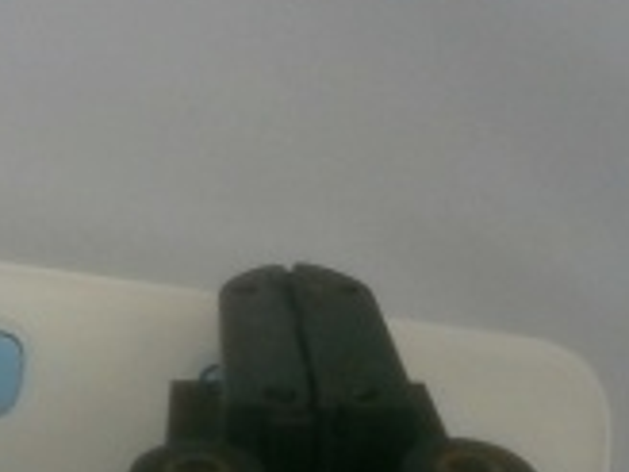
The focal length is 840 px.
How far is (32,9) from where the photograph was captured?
15.2 centimetres

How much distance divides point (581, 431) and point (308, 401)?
59 millimetres

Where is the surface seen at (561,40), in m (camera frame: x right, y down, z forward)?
(0.047, -0.038, 0.170)

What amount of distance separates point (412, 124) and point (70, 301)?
77mm

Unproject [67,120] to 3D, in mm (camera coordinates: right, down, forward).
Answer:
(-45, -21, 149)

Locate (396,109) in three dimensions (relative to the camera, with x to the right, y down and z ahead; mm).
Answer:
(15, -24, 161)

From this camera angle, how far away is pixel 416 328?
121mm

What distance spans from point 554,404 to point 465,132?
59 millimetres

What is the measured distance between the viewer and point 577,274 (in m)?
0.161

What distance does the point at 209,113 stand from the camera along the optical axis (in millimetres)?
154

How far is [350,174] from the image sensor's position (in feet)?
0.514

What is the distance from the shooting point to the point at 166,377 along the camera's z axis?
0.113 meters

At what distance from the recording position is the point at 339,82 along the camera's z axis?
0.525 feet

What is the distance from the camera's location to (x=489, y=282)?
15.7cm

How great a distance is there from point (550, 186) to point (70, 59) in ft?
0.303

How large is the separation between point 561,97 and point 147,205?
0.082 m

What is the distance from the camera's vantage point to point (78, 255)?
0.144 metres

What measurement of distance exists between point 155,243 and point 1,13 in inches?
2.04
